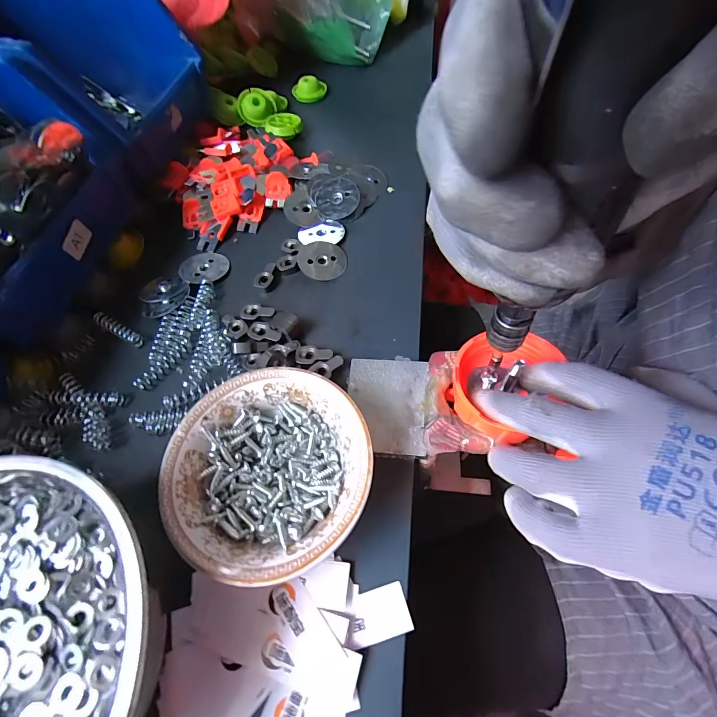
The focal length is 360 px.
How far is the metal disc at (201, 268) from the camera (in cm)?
35.7
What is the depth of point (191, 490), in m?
0.21
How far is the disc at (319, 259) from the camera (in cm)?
35.0
